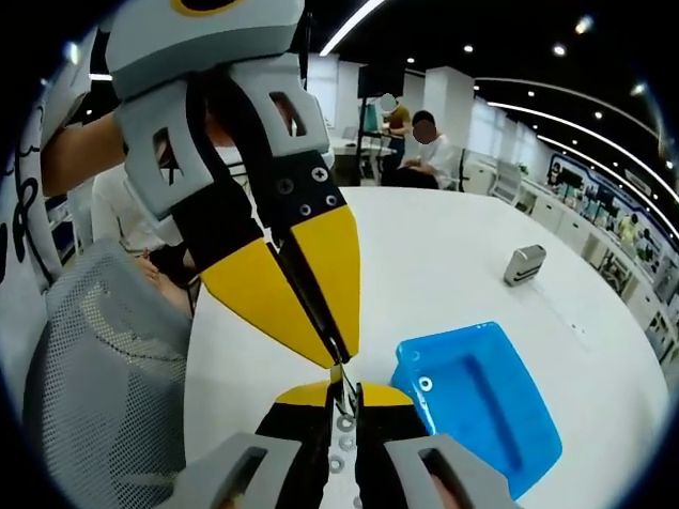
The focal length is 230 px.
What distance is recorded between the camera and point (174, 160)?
2.14 inches

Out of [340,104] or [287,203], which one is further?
[340,104]

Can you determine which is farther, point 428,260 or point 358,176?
point 358,176

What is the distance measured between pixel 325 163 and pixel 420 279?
11.61 inches

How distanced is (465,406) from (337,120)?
15.266 ft

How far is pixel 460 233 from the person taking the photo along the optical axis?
1.591ft

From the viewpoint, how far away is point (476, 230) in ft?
1.697

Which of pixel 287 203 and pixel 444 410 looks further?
pixel 444 410

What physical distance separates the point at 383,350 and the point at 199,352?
0.206m

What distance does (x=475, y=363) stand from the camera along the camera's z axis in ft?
0.636

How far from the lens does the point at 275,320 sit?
0.202 feet

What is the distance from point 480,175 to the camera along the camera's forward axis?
8.166 feet

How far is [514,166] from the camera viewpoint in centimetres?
190.4

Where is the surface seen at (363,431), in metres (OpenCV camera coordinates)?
(0.008, 0.061, 0.060)

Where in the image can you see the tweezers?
(346,396)

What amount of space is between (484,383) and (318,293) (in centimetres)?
22.3

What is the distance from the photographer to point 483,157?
12.375 feet

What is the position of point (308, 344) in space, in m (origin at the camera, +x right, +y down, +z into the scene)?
(-0.010, 0.027, 0.064)
